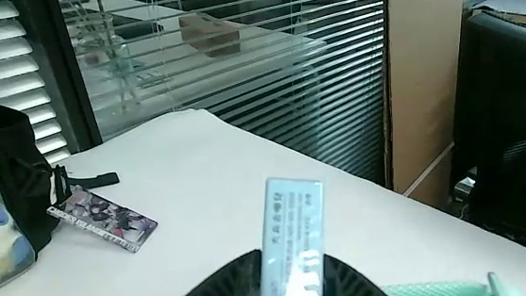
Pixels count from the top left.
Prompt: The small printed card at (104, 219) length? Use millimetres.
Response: Somewhere around 92 millimetres.

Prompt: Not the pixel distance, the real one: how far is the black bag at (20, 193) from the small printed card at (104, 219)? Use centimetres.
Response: About 8.0 centimetres apart.

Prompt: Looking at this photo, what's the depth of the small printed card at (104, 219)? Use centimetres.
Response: Somewhere near 45.2 centimetres.

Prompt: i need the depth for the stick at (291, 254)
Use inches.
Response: I'd estimate 4.9 inches.

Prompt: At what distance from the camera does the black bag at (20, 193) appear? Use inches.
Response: Roughly 15.7 inches from the viewpoint.

